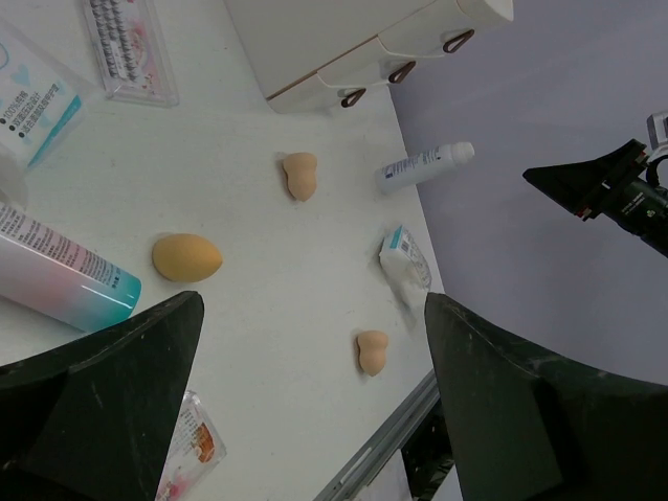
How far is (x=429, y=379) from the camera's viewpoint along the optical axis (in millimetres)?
683

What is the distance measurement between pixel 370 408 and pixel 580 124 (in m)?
0.606

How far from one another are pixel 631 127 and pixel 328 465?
2.336ft

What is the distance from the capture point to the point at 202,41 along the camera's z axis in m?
0.421

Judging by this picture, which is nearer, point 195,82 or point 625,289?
point 195,82

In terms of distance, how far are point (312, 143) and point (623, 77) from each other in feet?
1.788

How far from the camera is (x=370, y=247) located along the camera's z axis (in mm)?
614

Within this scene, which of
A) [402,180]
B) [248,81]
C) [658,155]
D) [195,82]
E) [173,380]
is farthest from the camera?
[402,180]

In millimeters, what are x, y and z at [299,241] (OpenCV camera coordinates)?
(-40, -11, 481)

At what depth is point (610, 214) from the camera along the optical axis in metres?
0.512

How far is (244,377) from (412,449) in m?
0.320

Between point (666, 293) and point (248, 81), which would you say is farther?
point (666, 293)

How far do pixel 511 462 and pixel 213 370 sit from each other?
30.7 centimetres

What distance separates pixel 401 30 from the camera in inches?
15.15

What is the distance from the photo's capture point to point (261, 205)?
0.440 meters

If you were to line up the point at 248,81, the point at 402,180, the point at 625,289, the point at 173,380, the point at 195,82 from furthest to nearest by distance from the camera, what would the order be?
the point at 625,289 → the point at 402,180 → the point at 248,81 → the point at 195,82 → the point at 173,380

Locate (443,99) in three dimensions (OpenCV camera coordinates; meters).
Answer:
(0.221, -0.304, 0.834)

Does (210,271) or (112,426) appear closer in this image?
(112,426)

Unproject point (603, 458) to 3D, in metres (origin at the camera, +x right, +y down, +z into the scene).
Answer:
(0.037, 0.029, 0.057)

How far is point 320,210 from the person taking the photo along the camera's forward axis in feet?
1.737

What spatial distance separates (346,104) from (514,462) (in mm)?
564

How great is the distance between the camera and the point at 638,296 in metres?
0.714

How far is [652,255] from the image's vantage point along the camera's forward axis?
0.695m
